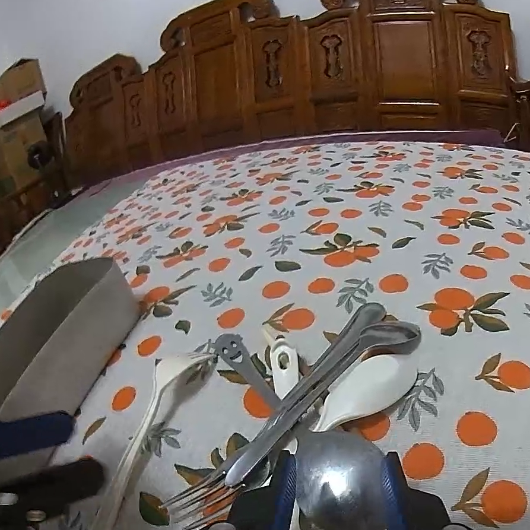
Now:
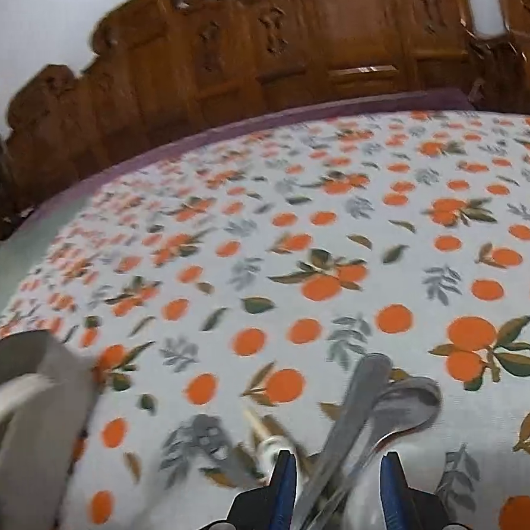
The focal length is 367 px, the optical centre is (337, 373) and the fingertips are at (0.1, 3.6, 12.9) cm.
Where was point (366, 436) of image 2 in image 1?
[355, 354]
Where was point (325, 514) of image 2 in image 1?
[310, 397]
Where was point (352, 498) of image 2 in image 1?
[334, 391]
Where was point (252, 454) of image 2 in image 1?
[264, 361]
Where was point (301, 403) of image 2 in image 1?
[309, 330]
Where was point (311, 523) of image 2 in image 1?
[298, 403]
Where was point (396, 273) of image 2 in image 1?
[401, 254]
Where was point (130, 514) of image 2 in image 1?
[149, 403]
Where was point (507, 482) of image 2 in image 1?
[467, 400]
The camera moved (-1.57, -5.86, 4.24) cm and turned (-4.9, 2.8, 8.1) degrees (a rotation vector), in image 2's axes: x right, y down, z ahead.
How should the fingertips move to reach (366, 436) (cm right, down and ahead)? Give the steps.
Match in image 1: (355, 354)
Lens distortion: small
With the camera's turn undone = (355, 354) rotated by (4.9, -2.8, -8.1) degrees = (332, 321)
Parallax in y = 321 − 436 = -115 px
Pixels from centre = 321 − 373 = -52 px
Depth = (focal length × move down − pixels from centre × move ahead) / parallax = (367 × (-5.86) − (-52) × 4.24) / (-115) = (-2150.62 − (-220.48)) / (-115) = -1930.14 / (-115) = 16.8 cm
Right of the camera = (x − centre x) × depth / focal length = (366 − 337) × 16.8 / 367 = 1.3 cm
Down from the camera = (y − centre y) × depth / focal length = (436 − 373) × 16.8 / 367 = 2.9 cm
From the fingertips = (right, down, depth) − fingertips = (1.3, 2.9, 16.8) − (0.1, 3.6, 12.9) = (1.2, -0.7, 3.9) cm
Between the fingers? no
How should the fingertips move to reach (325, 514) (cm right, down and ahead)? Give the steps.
Match in image 1: (310, 397)
Lens distortion: small
With the camera's turn undone = (310, 397) rotated by (4.9, -2.8, -8.1) degrees = (293, 371)
Parallax in y = 371 − 514 = -143 px
Pixels from centre = 371 − 373 = -2 px
Depth = (focal length × move down − pixels from centre × move ahead) / parallax = (367 × (-5.86) − (-2) × 4.24) / (-143) = (-2150.62 − (-8.48)) / (-143) = -2142.14 / (-143) = 15.0 cm
Right of the camera ≈ -0.5 cm
Down from the camera ≈ 6.1 cm
From the fingertips = (right, down, depth) − fingertips = (-0.5, 6.1, 15.0) − (0.1, 3.6, 12.9) = (-0.6, 2.5, 2.1) cm
Between the fingers? no
